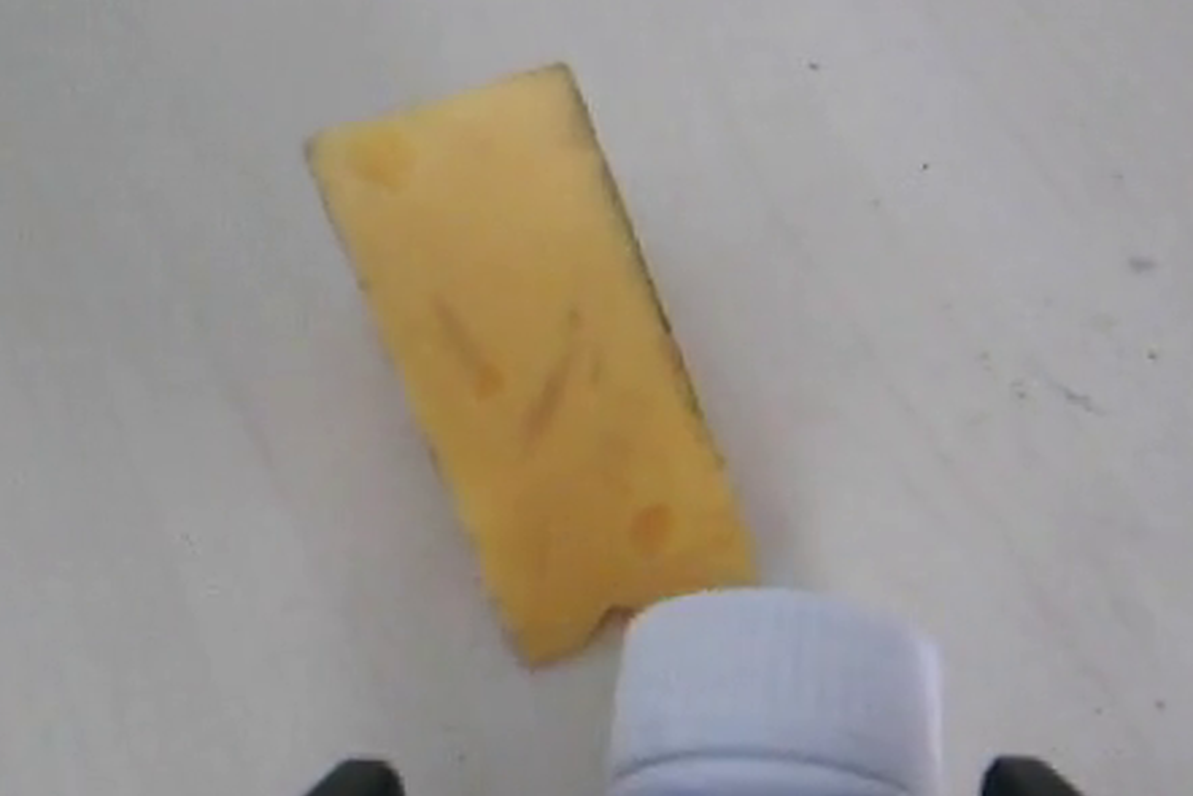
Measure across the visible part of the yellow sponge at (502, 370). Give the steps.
True size ≈ 3.2 cm
Edges: (414, 405), (659, 311)
Size in the image = √((659 - 414)² + (405 - 311)²) = 262 px
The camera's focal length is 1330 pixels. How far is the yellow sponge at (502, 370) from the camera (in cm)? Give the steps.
Depth = focal length · true size / size in the image = 1330 · 3.2 / 262 = 16.2 cm
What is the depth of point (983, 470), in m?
0.19
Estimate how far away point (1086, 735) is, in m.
0.17
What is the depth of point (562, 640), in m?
0.17
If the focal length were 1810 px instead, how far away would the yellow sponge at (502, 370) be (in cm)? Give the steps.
Depth = focal length · true size / size in the image = 1810 · 3.2 / 262 = 22.1 cm
